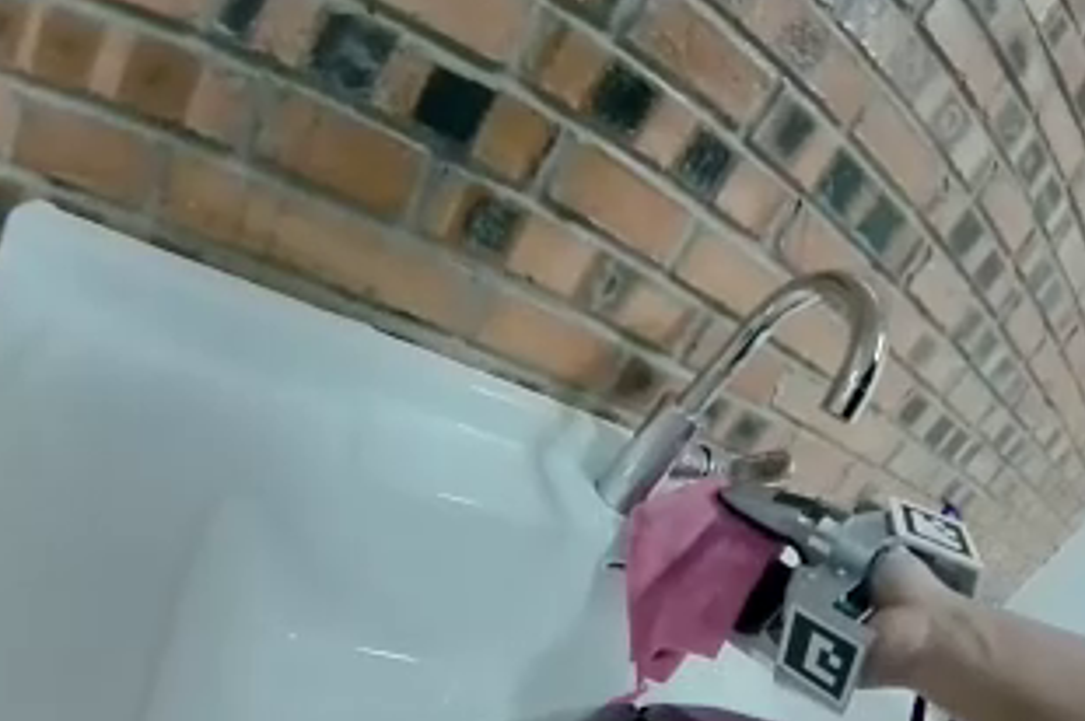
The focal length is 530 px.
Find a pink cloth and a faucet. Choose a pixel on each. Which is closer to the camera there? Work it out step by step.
Pink cloth: at (694, 558), depth ≈ 38.0 cm
Faucet: at (656, 446), depth ≈ 43.2 cm
Depths: 38.0 < 43.2
Answer: pink cloth
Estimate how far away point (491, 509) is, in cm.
38.6
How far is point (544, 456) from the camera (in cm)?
44.4
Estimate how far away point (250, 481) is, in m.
0.289
